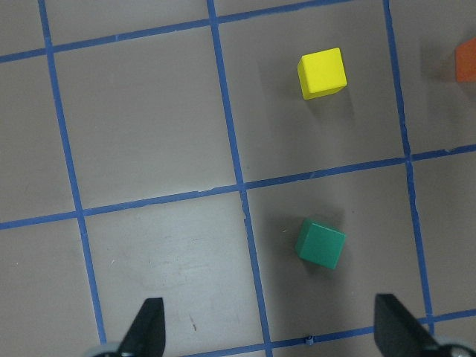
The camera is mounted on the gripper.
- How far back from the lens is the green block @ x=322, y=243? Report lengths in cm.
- I'd estimate 44.8 centimeters.
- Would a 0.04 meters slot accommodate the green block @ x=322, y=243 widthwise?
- no
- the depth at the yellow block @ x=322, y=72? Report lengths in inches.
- The depth is 17.3 inches.
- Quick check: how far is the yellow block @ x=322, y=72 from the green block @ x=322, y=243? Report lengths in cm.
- They're about 22.0 centimeters apart.
